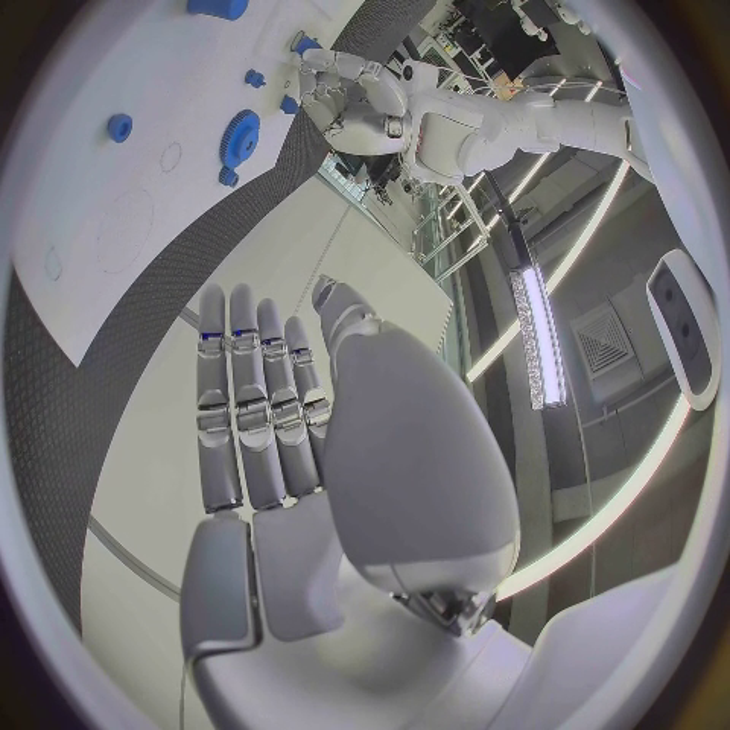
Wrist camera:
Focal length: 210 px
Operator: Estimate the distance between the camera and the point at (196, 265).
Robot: 0.27 meters.
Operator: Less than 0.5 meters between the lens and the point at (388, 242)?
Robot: No.
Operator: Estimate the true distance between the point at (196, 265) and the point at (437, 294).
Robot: 1.46 meters.
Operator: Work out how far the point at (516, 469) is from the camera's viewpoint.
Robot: 1.78 meters.
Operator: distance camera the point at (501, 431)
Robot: 2.05 meters.
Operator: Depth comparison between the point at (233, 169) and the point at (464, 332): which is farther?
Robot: The point at (464, 332).
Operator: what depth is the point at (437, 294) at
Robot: 1.42 meters.
